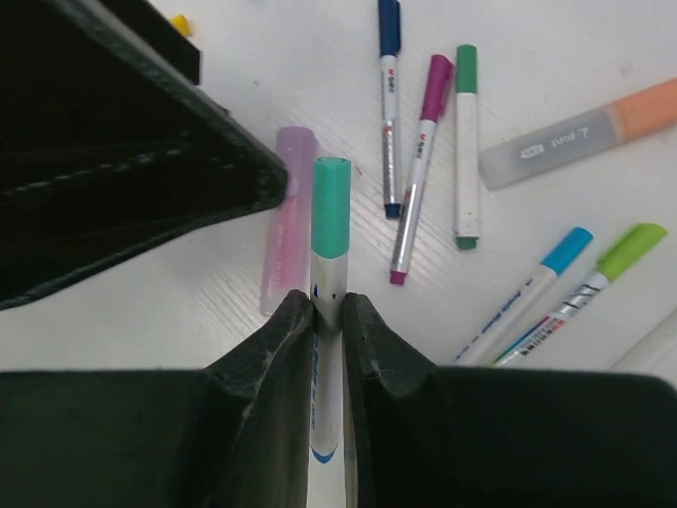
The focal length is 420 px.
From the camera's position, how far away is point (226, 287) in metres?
0.263

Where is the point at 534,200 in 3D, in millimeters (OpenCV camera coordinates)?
(118, -30, 245)

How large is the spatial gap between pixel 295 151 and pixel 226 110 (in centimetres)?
6.2

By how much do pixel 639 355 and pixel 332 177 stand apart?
0.712ft

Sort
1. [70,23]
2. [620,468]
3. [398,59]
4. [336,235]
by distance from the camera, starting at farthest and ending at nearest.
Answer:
[398,59] > [336,235] > [70,23] > [620,468]

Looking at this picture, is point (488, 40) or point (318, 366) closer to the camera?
point (318, 366)

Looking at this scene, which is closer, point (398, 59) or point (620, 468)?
point (620, 468)

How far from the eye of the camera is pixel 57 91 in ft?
0.242

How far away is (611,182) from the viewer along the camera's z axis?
0.789 ft

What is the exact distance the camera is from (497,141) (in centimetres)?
25.0

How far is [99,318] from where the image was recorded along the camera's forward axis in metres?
0.273

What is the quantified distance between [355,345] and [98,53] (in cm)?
7.6

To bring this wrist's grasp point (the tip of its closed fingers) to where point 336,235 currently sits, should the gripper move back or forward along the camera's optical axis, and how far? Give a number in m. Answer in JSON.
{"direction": "back", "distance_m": 0.019}

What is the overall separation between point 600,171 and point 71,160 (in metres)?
0.264

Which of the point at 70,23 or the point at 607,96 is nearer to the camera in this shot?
the point at 70,23

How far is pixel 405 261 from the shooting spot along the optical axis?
0.799 feet

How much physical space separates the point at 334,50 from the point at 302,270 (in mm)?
143

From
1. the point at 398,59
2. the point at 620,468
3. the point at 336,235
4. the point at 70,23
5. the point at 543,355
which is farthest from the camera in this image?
the point at 398,59

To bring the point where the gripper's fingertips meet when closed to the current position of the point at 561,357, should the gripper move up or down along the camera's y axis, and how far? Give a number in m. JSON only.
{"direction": "down", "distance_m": 0.042}

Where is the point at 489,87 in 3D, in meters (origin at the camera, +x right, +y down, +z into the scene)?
(0.094, -0.100, 0.253)

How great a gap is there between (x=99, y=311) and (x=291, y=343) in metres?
0.233

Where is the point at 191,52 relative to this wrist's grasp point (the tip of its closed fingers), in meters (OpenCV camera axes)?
(-0.058, -0.102, 0.025)

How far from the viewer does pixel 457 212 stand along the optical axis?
242mm

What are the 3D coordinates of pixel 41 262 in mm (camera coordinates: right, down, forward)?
(-62, 3, 87)

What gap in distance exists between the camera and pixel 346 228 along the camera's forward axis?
0.132 m

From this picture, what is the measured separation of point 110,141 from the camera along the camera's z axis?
0.084m

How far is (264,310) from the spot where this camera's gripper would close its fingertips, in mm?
113
